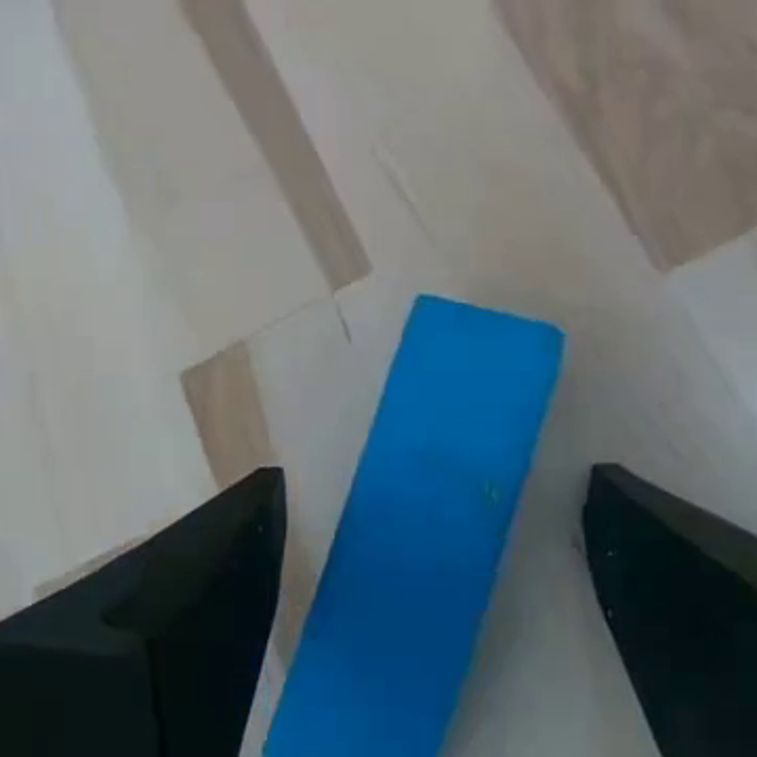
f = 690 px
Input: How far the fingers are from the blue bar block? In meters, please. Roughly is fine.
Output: It measures 0.02m.
